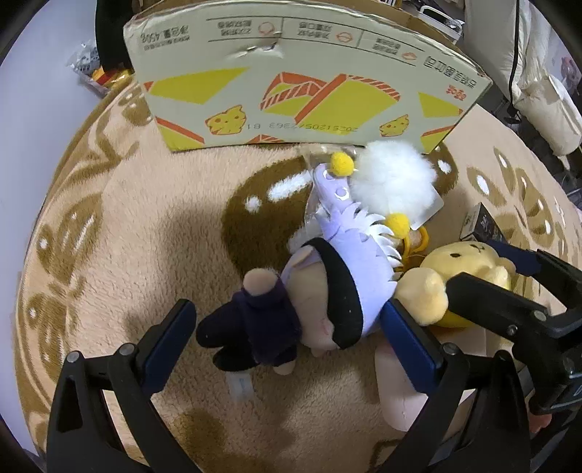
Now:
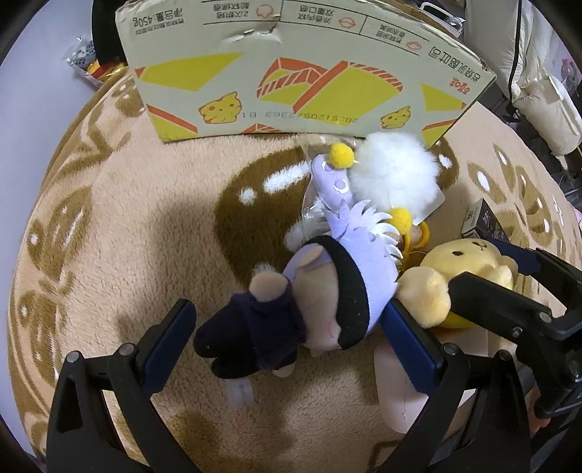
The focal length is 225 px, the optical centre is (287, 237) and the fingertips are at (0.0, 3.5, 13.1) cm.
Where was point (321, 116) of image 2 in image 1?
[322, 127]
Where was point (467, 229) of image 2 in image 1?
[466, 234]
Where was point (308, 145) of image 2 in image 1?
[310, 154]
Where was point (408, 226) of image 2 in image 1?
[405, 230]
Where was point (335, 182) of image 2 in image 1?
[336, 189]
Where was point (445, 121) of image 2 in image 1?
[443, 127]
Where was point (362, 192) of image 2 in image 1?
[361, 199]
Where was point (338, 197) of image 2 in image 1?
[339, 204]
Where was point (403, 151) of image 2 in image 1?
[401, 158]
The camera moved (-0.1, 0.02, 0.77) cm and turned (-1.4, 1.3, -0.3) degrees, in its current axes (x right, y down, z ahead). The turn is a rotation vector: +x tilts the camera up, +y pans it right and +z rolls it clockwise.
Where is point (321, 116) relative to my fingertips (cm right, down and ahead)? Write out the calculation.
In image 1: (322, 127)
Lens distortion: too large to triangulate
Depth ≈ 14.0 cm
Right of the camera ≈ 2.4 cm
Down from the camera ≈ -8.5 cm
Offset = (right, down, depth) - fingertips = (2.4, -8.5, 14.0) - (0.0, 3.5, 13.1) = (2.4, -12.0, 0.9) cm
If I closed now, would that point be between the fingertips? no
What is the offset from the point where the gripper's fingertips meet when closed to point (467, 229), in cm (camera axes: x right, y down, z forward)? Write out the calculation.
In image 1: (466, 234)
Lens distortion: too large to triangulate
Depth ≈ 14.6 cm
Right of the camera ≈ 15.3 cm
Down from the camera ≈ -0.7 cm
Offset = (right, down, depth) - fingertips = (15.3, -0.7, 14.6) - (0.0, 3.5, 13.1) = (15.3, -4.2, 1.5) cm
If I closed now, would that point be between the fingertips? no
